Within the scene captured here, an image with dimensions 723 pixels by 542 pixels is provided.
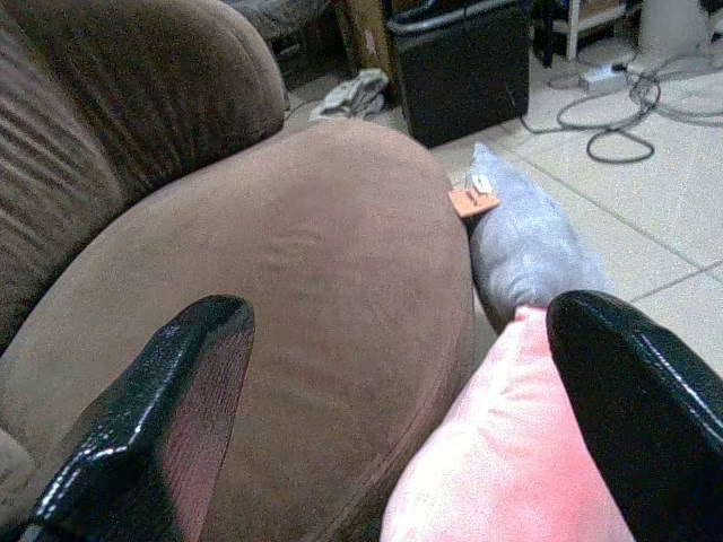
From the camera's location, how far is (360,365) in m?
0.361

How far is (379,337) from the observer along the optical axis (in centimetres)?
37.6

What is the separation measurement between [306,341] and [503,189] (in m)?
0.303

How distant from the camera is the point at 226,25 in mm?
718

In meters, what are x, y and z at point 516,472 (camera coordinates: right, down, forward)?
(0.102, 0.135, 0.306)

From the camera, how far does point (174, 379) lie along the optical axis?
0.218 ft

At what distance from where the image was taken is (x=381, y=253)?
0.439m

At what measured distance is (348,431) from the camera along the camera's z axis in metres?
0.333

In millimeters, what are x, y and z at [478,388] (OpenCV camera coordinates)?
(91, 95, 365)

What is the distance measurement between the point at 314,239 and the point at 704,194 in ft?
2.970

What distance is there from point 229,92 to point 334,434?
602 millimetres

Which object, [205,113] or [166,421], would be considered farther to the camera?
[205,113]

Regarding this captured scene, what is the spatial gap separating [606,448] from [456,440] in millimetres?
260

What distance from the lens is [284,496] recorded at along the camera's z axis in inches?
12.18

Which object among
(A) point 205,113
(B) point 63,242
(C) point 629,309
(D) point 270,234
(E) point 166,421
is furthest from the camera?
(A) point 205,113

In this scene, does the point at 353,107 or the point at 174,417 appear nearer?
the point at 174,417

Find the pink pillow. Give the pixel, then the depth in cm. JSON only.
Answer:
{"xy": [508, 473], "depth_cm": 30.5}

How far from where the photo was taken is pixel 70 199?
0.633m
